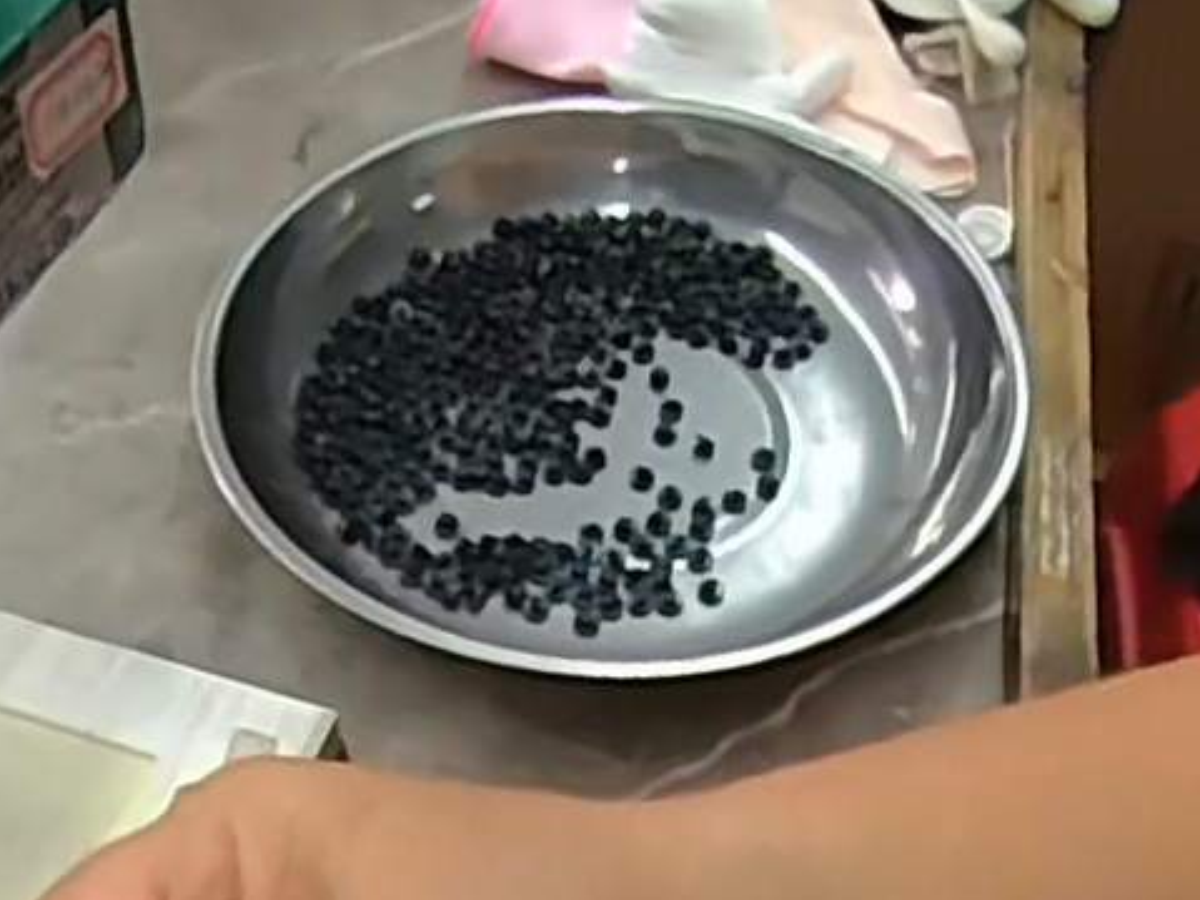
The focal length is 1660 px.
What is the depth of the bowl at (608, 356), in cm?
47.2
